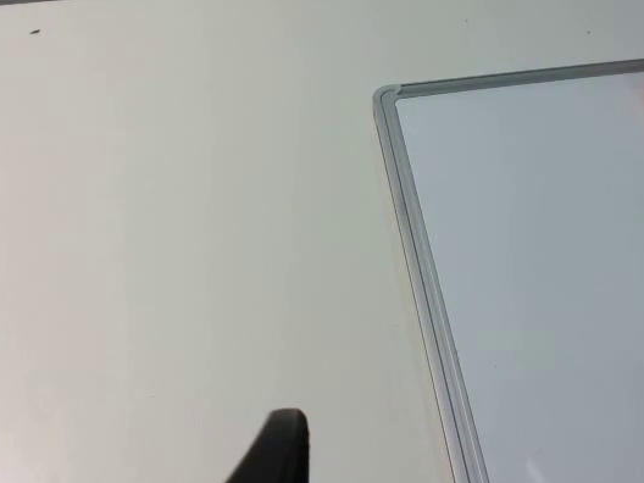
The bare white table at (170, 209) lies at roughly 54.0 cm from the camera.
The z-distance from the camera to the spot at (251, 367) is 44.6 cm.
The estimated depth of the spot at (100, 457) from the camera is 41.1 cm.
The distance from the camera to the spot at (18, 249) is 52.1 cm.
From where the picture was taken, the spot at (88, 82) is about 65.4 cm away.
